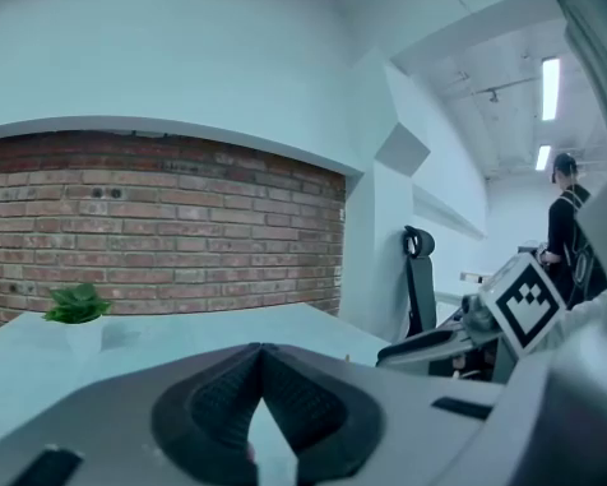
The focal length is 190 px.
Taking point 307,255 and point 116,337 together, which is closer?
point 116,337

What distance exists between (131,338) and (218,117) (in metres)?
0.739

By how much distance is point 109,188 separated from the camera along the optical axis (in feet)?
1.419

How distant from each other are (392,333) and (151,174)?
1413 mm

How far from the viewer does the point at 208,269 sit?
2.139ft

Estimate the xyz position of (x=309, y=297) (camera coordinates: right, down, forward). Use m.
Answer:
(0.033, 0.271, 0.936)

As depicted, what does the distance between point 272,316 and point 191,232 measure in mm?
439

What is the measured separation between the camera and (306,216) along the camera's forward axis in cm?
91.7

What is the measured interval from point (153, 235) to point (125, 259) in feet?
0.434

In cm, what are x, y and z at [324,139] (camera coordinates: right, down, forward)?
(10.4, -45.3, 80.4)

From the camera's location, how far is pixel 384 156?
93.2 centimetres

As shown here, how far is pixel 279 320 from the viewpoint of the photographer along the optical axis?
2.191 feet

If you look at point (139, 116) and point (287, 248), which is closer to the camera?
point (139, 116)

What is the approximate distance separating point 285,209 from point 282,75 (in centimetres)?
59.5

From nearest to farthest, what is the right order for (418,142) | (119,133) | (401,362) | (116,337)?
(401,362), (116,337), (119,133), (418,142)

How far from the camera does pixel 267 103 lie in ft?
2.096

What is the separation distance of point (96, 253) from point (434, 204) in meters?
2.315

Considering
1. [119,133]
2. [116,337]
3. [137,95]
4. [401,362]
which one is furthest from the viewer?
[119,133]

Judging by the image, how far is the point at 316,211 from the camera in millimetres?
955

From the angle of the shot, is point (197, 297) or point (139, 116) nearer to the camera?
point (139, 116)

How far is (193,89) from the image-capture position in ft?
1.563

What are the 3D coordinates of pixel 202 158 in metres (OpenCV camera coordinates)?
(-0.373, -0.328, 0.628)

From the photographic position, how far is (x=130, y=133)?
46.1 centimetres
